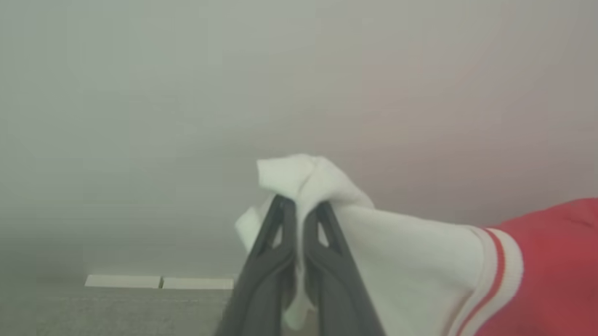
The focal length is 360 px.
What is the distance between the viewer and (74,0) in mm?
235

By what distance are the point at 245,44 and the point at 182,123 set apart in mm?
87

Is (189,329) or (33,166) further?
(33,166)

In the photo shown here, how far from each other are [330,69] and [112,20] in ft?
0.50

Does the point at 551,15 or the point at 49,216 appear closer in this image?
the point at 551,15

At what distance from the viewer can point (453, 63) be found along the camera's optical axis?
0.833 feet

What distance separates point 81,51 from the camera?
0.26m

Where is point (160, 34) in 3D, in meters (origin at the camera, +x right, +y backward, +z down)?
(-0.095, -0.248, -0.092)

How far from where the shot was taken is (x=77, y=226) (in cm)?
36.2

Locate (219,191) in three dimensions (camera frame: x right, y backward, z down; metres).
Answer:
(-0.075, -0.337, 0.022)

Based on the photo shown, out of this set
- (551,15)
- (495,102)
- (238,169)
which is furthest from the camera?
(238,169)

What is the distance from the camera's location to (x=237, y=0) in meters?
0.23

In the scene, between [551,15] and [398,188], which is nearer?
[551,15]

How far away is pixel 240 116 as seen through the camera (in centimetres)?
28.7

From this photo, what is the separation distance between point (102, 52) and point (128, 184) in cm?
12.7

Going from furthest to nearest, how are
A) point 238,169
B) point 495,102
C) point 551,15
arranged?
point 238,169 > point 495,102 > point 551,15

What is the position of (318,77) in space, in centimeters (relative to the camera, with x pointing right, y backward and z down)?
(1.4, -26.4, -6.8)

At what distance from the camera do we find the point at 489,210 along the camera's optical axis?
34.7cm

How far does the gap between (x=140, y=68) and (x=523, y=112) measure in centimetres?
29.8

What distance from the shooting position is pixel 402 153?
0.30 metres

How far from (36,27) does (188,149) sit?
13.4cm

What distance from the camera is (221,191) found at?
0.34 meters

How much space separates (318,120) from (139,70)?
0.456ft
